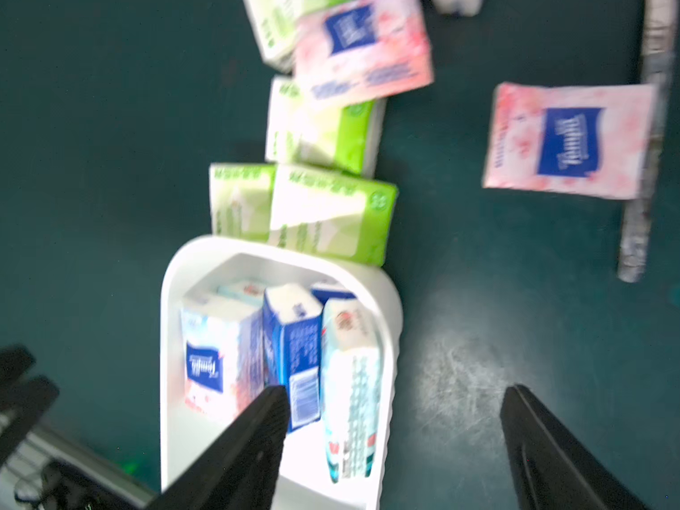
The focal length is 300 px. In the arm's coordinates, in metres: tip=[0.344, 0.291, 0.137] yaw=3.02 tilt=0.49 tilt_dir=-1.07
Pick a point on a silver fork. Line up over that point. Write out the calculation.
Silver fork: at (635, 238)
Going straight down, the gripper lands at: (446, 299)
Offset right in the image ~ 0.106 m
Offset up in the image ~ 0.044 m
Image right, in the arm's axes = (cos(yaw), sin(yaw)) = (cos(3.02), sin(3.02)) = (-0.993, 0.121)
Image up, in the arm's axes = (-sin(yaw), cos(yaw)) = (-0.121, -0.993)
Move = offset right * image right + offset up * image up = 0.106 * (-0.993, 0.121) + 0.044 * (-0.121, -0.993) = (-0.111, -0.031) m
Goal = tip + move = (0.344, 0.291) + (-0.111, -0.031) = (0.233, 0.260) m
Length of the move = sqrt((-0.111)**2 + (-0.031)**2) = 0.115 m
Lined up before moving (within 0.02 m)? 0.115 >= 0.02, so no
